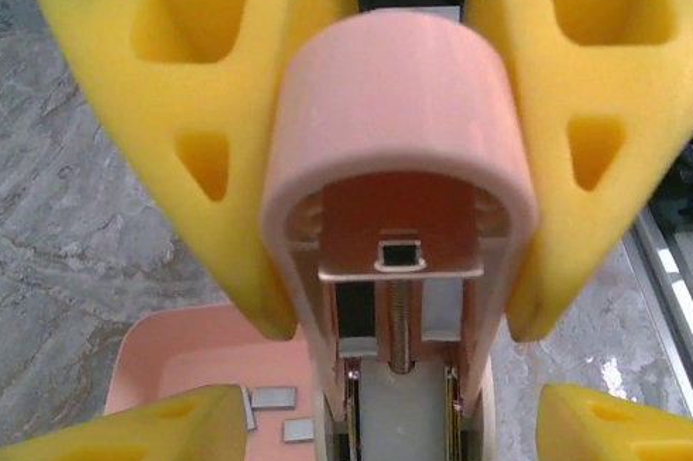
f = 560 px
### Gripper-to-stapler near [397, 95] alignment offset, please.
0.0 centimeters right / 6.2 centimeters up.

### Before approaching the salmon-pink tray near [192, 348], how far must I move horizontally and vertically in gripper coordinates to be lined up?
12.6 centimeters left / 16.4 centimeters down.

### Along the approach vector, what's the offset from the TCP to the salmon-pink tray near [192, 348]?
Roughly 21.2 centimeters.

